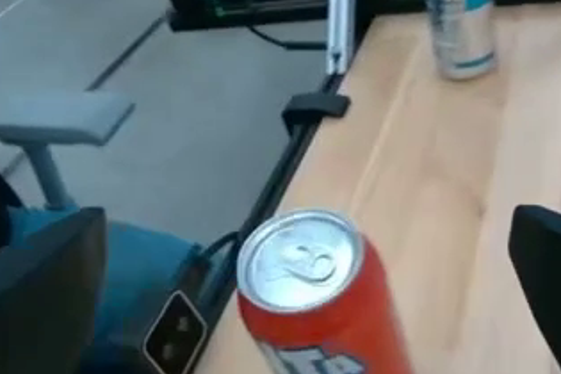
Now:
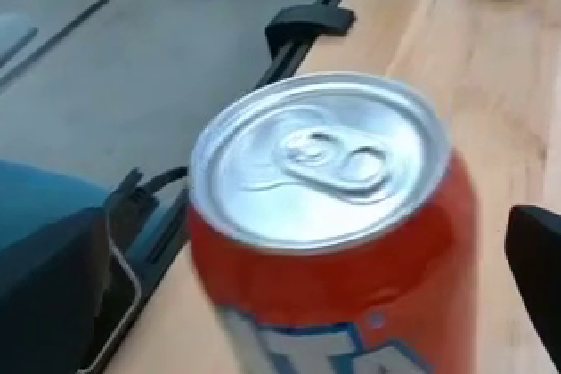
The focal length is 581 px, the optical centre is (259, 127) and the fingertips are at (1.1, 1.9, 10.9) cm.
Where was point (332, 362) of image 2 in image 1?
[313, 364]
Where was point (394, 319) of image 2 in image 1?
[341, 341]
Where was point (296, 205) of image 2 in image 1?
[290, 288]
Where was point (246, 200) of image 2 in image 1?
[267, 286]
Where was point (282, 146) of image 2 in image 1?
[283, 255]
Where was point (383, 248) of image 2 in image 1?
[331, 308]
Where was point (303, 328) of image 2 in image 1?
[296, 348]
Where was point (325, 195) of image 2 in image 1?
[303, 282]
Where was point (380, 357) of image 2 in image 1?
[337, 360]
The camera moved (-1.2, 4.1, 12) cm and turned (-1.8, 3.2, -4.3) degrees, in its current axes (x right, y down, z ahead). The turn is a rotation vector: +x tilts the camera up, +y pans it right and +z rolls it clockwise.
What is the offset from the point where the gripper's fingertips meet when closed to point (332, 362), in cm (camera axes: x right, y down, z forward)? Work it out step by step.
In image 1: (313, 364)
Lens distortion: small
Corrected for the turn = (313, 364) rotated by (1.8, -3.2, 4.3) degrees = (263, 344)
Parallax in x = 263 - 332 = -69 px
Pixels from centre = 263 - 259 = 4 px
Depth = (focal length * move right - pixels from centre * move ahead) / parallax = (581 * (-1.2) - 4 * 12) / (-69) = (-697.2 - 48) / (-69) = -745.2 / (-69) = 10.8 cm
Right of the camera = (x - centre x) * depth / focal length = (332 - 259) * 10.8 / 581 = 1.4 cm
Down from the camera = (y - centre y) * depth / focal length = (362 - 127) * 10.8 / 581 = 4.4 cm
Offset = (right, down, depth) - fingertips = (1.4, 4.4, 10.8) - (1.1, 1.9, 10.9) = (0.3, 2.5, -0.1) cm
Would closing now pinch that exact spot? no
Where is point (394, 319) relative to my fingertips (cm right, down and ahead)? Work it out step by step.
In image 1: (341, 341)
Lens distortion: small
Corrected for the turn = (341, 341) rotated by (1.8, -3.2, 4.3) degrees = (292, 324)
Parallax in x = 292 - 394 = -102 px
Pixels from centre = 292 - 259 = 33 px
Depth = (focal length * move right - pixels from centre * move ahead) / parallax = (581 * (-1.2) - 33 * 12) / (-102) = (-697.2 - 396) / (-102) = -1093.2 / (-102) = 10.7 cm
Right of the camera = (x - centre x) * depth / focal length = (394 - 259) * 10.7 / 581 = 2.5 cm
Down from the camera = (y - centre y) * depth / focal length = (319 - 127) * 10.7 / 581 = 3.5 cm
Offset = (right, down, depth) - fingertips = (2.5, 3.5, 10.7) - (1.1, 1.9, 10.9) = (1.4, 1.6, -0.2) cm
Would closing now pinch that exact spot? maybe
